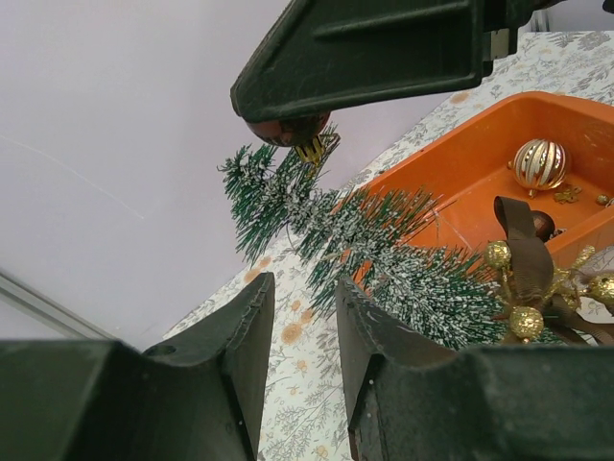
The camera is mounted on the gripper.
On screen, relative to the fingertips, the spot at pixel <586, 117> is higher.
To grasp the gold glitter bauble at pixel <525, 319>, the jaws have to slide right.
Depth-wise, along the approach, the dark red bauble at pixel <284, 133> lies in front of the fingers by 0.04 meters.
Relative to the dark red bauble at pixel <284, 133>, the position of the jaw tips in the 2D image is lower.
